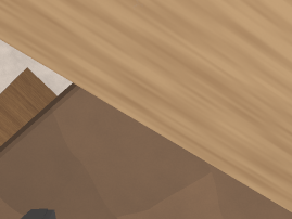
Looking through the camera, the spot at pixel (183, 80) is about 9.6 inches away.
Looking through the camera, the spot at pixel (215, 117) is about 9.8 inches away.
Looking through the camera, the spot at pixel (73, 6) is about 9.3 inches away.
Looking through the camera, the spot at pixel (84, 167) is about 10.8 inches away.
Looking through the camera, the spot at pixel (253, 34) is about 9.1 inches away.
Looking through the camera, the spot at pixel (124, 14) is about 9.2 inches away.
